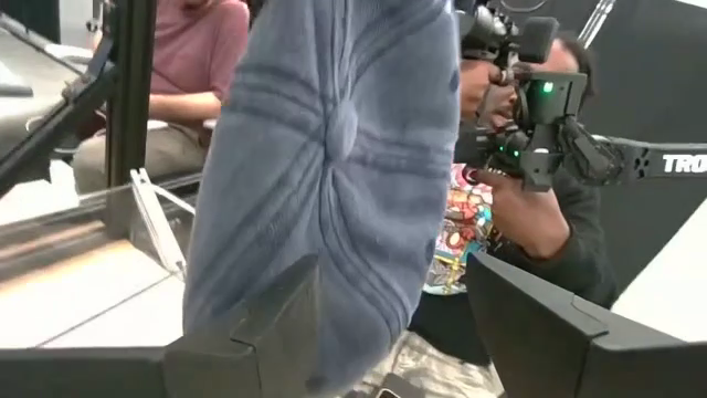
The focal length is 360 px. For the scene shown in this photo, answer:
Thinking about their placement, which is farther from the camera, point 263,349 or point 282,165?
point 282,165

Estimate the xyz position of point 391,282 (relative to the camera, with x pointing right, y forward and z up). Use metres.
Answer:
(0.012, 0.120, -0.027)

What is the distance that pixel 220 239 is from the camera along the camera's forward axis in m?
0.106

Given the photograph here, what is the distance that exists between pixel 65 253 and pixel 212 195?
457mm

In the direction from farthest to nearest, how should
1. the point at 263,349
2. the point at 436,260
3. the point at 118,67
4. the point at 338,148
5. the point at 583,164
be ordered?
1. the point at 436,260
2. the point at 583,164
3. the point at 118,67
4. the point at 338,148
5. the point at 263,349

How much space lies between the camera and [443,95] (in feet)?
0.405

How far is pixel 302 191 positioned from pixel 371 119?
0.113 ft

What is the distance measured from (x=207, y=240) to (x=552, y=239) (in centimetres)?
54.1

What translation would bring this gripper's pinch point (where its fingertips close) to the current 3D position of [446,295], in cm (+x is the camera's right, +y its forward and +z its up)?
(18.2, 65.0, -17.8)

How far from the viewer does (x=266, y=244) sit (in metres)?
0.106

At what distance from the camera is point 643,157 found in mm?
435

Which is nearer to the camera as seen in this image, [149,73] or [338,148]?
[338,148]

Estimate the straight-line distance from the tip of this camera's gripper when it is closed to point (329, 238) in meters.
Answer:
0.020

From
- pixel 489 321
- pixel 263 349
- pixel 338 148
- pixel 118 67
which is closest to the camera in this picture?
pixel 263 349

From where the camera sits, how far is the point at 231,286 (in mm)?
106

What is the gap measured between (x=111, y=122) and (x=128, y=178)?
7.4 centimetres

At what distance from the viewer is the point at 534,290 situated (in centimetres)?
7.7

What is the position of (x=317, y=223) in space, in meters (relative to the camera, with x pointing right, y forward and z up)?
(-0.012, 0.112, -0.007)

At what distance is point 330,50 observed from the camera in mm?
108

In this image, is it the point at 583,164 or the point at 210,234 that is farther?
the point at 583,164

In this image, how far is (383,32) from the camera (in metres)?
0.116

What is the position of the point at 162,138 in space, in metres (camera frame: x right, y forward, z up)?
(-0.645, 1.185, 0.213)

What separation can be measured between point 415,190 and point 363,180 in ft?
0.063

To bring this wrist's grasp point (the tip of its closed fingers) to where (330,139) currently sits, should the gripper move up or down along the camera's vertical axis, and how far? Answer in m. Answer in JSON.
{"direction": "up", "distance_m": 0.039}

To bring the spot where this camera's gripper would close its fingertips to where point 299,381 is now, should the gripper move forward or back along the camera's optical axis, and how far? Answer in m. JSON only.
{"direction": "back", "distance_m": 0.027}

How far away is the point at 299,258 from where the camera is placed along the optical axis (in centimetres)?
10.2

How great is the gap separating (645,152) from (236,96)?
51.2 centimetres
